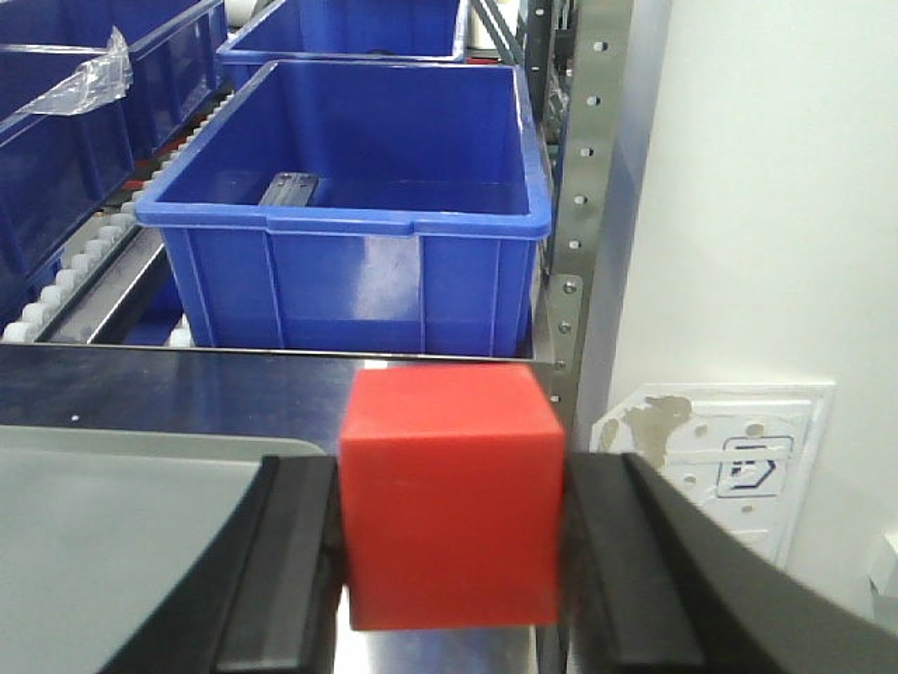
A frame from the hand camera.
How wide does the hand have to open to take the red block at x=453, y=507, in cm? 3.5 cm, roughly.
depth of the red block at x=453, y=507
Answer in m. Maybe 0.106 m.
